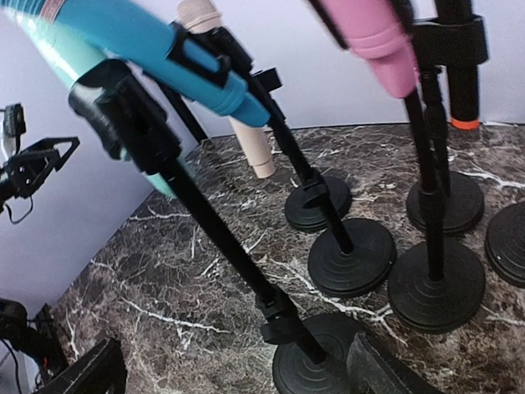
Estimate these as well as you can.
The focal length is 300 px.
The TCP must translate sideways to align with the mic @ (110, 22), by 2.7 inches left.
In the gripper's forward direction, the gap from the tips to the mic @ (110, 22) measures 3.9 inches.
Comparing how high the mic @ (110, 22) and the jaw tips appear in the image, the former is higher.
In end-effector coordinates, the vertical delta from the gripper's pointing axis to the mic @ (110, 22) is 4.7 inches up.
